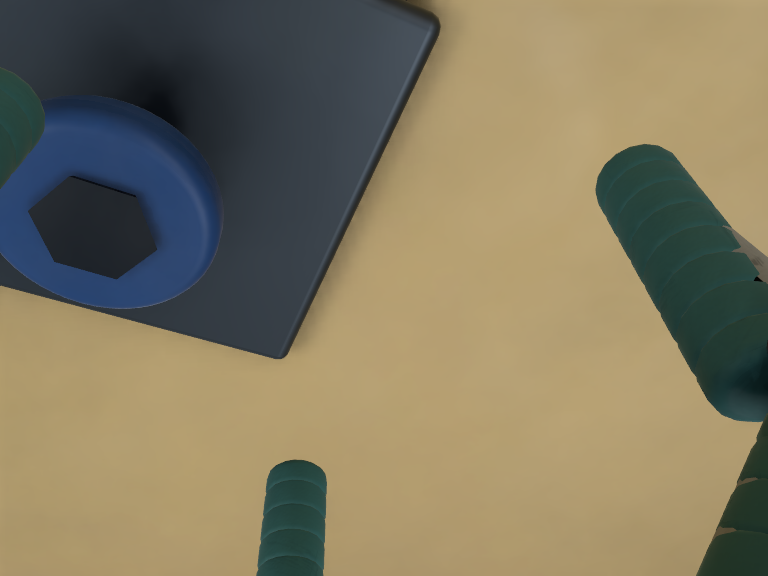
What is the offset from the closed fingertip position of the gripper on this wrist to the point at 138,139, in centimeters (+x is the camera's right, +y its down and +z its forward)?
(-3.9, -3.0, 1.6)

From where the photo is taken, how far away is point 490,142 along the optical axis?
0.195 meters

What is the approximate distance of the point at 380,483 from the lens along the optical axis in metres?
0.294

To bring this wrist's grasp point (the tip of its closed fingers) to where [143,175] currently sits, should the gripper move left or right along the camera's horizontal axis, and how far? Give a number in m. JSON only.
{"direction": "left", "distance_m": 0.040}

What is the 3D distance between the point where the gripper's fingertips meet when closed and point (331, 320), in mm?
106

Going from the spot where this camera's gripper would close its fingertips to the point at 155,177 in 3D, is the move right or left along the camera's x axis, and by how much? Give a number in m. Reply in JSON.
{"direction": "left", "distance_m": 0.037}

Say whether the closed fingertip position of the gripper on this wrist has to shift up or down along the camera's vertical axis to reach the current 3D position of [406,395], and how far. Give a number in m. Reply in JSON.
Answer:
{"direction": "down", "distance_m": 0.041}

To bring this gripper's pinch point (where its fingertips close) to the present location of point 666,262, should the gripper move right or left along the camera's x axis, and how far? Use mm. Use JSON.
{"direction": "right", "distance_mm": 49}

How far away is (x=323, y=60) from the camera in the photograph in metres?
0.170

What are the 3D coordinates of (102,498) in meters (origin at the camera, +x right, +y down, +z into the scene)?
(-0.118, 0.088, 0.294)

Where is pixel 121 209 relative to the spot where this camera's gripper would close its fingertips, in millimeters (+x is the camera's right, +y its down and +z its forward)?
(-45, -16, 23)

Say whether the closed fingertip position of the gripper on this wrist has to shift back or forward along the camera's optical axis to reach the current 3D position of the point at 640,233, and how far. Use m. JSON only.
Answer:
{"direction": "back", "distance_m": 0.030}

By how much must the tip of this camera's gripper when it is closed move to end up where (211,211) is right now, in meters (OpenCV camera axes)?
(-0.027, -0.016, 0.029)

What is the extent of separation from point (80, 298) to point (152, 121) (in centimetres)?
5.0

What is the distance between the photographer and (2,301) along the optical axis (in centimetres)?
22.5

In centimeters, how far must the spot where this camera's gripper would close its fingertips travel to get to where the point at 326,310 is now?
10.3

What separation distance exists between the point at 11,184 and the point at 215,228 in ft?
0.143

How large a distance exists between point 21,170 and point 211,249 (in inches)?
1.69

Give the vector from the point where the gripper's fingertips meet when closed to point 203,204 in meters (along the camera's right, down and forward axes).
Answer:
(-0.028, -0.017, 0.027)

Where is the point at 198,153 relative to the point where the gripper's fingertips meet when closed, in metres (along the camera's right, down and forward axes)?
(-0.030, -0.029, 0.027)
